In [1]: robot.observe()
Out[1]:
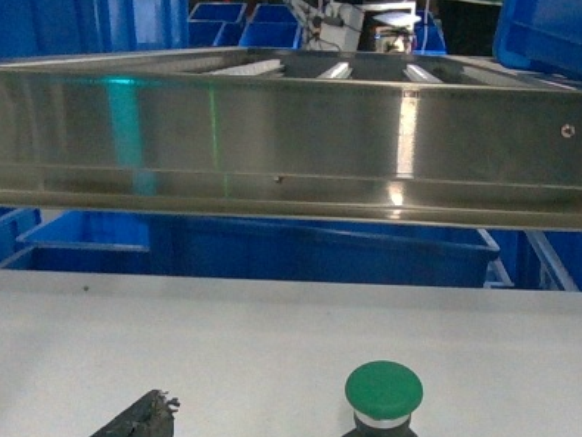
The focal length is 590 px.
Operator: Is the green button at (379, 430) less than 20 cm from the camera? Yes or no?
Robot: No.
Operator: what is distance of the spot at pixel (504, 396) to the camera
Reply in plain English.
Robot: In camera coordinates, the spot at pixel (504, 396) has a depth of 37.4 cm.
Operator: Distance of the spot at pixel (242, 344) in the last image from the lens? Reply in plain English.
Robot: The spot at pixel (242, 344) in the last image has a depth from the camera of 43.6 cm.
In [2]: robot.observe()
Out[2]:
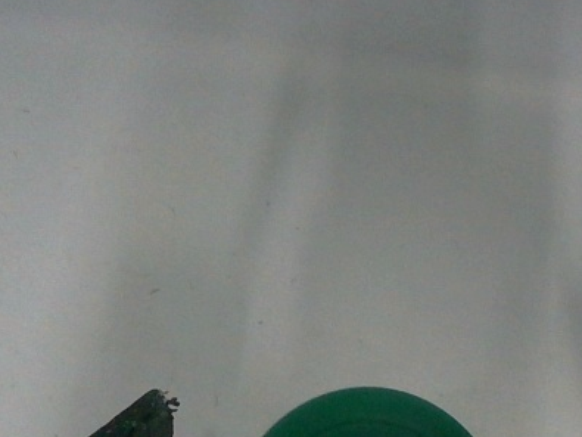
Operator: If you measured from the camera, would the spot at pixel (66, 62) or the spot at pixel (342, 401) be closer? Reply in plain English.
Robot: Of the spot at pixel (66, 62) and the spot at pixel (342, 401), the lower depth value goes to the spot at pixel (342, 401).
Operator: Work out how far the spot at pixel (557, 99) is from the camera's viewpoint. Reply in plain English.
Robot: Along the camera's viewing axis, the spot at pixel (557, 99) is 18.7 cm out.
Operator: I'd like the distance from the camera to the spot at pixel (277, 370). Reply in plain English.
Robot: Seen from the camera, the spot at pixel (277, 370) lies at a depth of 15.9 cm.
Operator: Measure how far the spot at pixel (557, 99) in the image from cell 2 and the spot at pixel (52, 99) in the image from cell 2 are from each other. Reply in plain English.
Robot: The spot at pixel (557, 99) in the image from cell 2 and the spot at pixel (52, 99) in the image from cell 2 are 16.3 cm apart.
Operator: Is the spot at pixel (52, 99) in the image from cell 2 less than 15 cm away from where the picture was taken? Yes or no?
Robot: No.
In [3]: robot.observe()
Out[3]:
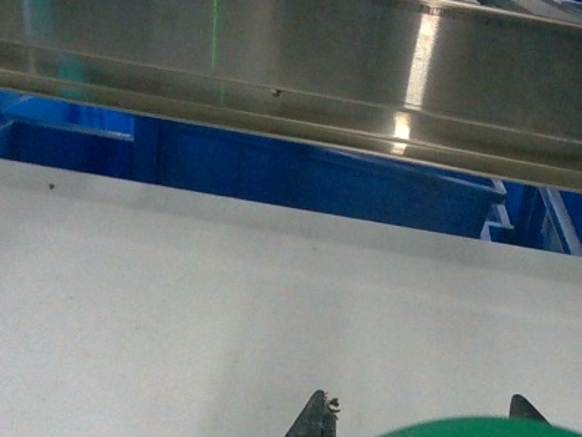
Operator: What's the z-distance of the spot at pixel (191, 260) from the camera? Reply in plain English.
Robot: The distance from the camera to the spot at pixel (191, 260) is 41.5 cm.
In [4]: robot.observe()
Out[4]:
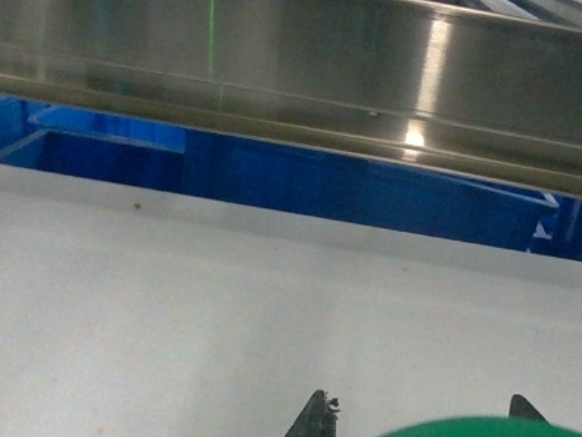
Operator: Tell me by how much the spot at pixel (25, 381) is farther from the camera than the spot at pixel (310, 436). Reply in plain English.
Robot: Relative to the camera, the spot at pixel (25, 381) is deeper than the spot at pixel (310, 436) by 24.2 cm.
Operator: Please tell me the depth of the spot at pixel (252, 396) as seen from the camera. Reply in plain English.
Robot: The spot at pixel (252, 396) appears at a camera distance of 32.7 cm.
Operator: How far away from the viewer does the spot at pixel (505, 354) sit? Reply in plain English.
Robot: From the lens, the spot at pixel (505, 354) is about 36.2 cm away.
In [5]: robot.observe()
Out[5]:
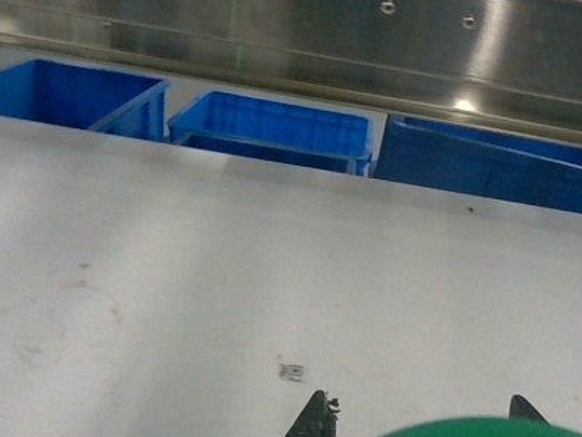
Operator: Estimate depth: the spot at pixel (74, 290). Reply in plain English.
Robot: The scene depth at the spot at pixel (74, 290) is 37.3 cm.
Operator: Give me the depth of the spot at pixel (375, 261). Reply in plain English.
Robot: By my estimate, the spot at pixel (375, 261) is 41.9 cm from the camera.
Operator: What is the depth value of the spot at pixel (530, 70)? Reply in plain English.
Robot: The spot at pixel (530, 70) is at a depth of 40.0 cm.
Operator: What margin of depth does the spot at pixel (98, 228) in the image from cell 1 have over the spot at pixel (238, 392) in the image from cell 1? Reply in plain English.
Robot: Relative to the spot at pixel (238, 392) in the image from cell 1, the spot at pixel (98, 228) in the image from cell 1 is further back by 116.5 cm.
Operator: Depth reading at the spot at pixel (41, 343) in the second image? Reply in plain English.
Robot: The estimated depth of the spot at pixel (41, 343) in the second image from the camera is 17.0 cm.
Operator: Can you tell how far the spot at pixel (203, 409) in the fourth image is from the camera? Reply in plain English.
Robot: The spot at pixel (203, 409) in the fourth image appears at a camera distance of 31.9 cm.
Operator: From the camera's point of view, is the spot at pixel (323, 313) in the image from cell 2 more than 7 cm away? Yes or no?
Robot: Yes.
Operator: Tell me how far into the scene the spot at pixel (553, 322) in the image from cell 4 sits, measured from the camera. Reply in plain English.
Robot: Seen from the camera, the spot at pixel (553, 322) in the image from cell 4 lies at a depth of 39.0 cm.
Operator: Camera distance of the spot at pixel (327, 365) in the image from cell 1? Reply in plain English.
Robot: The distance from the camera to the spot at pixel (327, 365) in the image from cell 1 comes out to 41.0 cm.
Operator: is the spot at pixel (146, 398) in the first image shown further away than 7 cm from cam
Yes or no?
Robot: Yes.
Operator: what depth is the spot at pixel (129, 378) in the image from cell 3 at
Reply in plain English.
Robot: The spot at pixel (129, 378) in the image from cell 3 has a depth from the camera of 33.1 cm.
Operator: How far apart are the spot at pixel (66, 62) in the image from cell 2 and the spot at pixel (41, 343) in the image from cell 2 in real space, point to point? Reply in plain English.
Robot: Measured point to point, the spot at pixel (66, 62) in the image from cell 2 and the spot at pixel (41, 343) in the image from cell 2 are 9.4 cm apart.
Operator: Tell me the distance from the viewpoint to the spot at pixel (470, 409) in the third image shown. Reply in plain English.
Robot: The distance from the camera to the spot at pixel (470, 409) in the third image shown is 32.4 cm.
